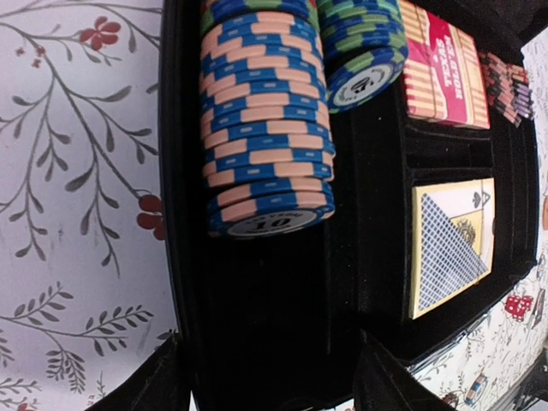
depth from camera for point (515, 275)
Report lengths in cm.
17.0cm.
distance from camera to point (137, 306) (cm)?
9.8cm.
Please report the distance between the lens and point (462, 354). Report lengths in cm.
19.8cm.
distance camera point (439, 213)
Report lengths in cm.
12.6cm.
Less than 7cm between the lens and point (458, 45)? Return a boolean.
False
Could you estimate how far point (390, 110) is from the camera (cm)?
11.5cm.
